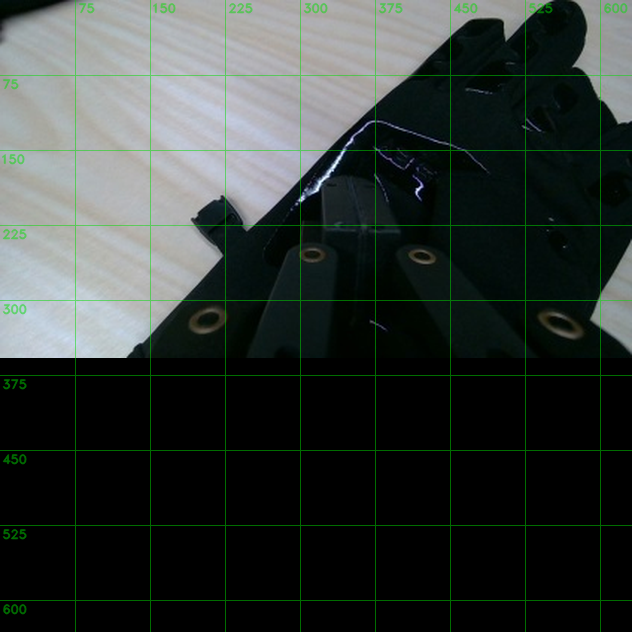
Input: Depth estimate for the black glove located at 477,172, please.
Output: 104 mm
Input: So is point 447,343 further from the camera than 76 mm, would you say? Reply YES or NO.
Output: NO
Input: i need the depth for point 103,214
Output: 118 mm
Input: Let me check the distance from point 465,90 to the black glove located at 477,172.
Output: 39 mm
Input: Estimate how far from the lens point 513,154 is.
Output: 106 mm
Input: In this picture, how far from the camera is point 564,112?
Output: 119 mm
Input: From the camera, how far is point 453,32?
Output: 158 mm
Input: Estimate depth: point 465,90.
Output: 126 mm
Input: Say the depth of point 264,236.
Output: 91 mm
